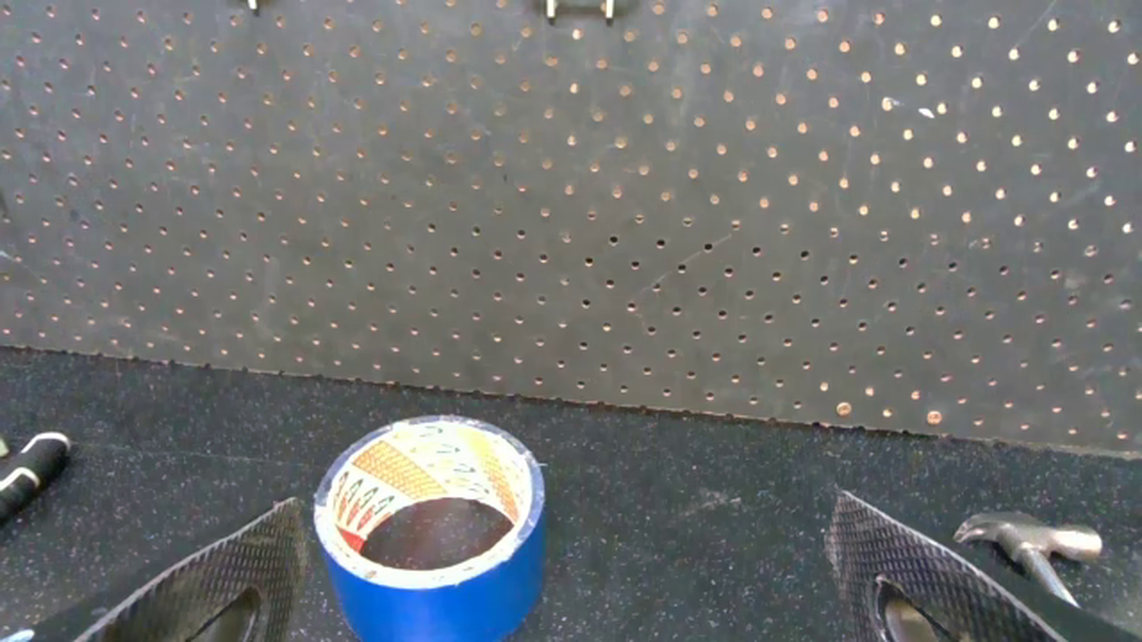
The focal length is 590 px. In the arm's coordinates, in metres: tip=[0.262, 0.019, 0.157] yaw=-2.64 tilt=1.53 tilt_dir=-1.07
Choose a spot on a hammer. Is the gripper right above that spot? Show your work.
Hammer: pixel (1026, 537)
Spot straight below the gripper: below the image
Gap right in the image ≈ 0.210 m
Gap up in the image ≈ 0.113 m
Image right, in the arm's axes = (cos(yaw), sin(yaw)) = (cos(-2.64), sin(-2.64)) = (-0.877, -0.481)
Image up, in the arm's axes = (-sin(yaw), cos(yaw)) = (0.481, -0.877)
Move = gap right × image right + gap up × image up = 0.210 × (-0.877, -0.481) + 0.113 × (0.481, -0.877) = (-0.130, -0.200) m
Goal = tip + move = (0.262, 0.019) + (-0.130, -0.200) = (0.132, -0.181) m
Distance to move = √((-0.130)² + (-0.200)²) = 0.239 m
Lined up (within 0.02 m)? 0.239 ≥ 0.02, so no
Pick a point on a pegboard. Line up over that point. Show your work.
Pegboard: pixel (589, 214)
Spot straight below the gripper: below the image
Gap right in the image ≈ 0.007 m
Gap up in the image ≈ 0.232 m
Image right, in the arm's axes = (cos(yaw), sin(yaw)) = (cos(-2.64), sin(-2.64)) = (-0.877, -0.481)
Image up, in the arm's axes = (-sin(yaw), cos(yaw)) = (0.481, -0.877)
Move = gap right × image right + gap up × image up = 0.007 × (-0.877, -0.481) + 0.232 × (0.481, -0.877) = (0.105, -0.207) m
Goal = tip + move = (0.262, 0.019) + (0.105, -0.207) = (0.367, -0.188) m
Distance to move = √(0.105² + (-0.207)²) = 0.232 m
Already lined up (within 0.02 m)? 0.232 ≥ 0.02, so no
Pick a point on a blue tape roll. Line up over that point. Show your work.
Blue tape roll: pixel (432, 525)
Spot straight below the gripper: below the image
Gap right in the image ≈ -0.063 m
Gap up in the image ≈ 0.121 m
Image right, in the arm's axes = (cos(yaw), sin(yaw)) = (cos(-2.64), sin(-2.64)) = (-0.877, -0.481)
Image up, in the arm's axes = (-sin(yaw), cos(yaw)) = (0.481, -0.877)
Move = gap right × image right + gap up × image up = -0.063 × (-0.877, -0.481) + 0.121 × (0.481, -0.877) = (0.113, -0.076) m
Goal = tip + move = (0.262, 0.019) + (0.113, -0.076) = (0.375, -0.057) m
Distance to move = √(0.113² + (-0.076)²) = 0.136 m
Already lined up (within 0.02 m)? 0.136 ≥ 0.02, so no
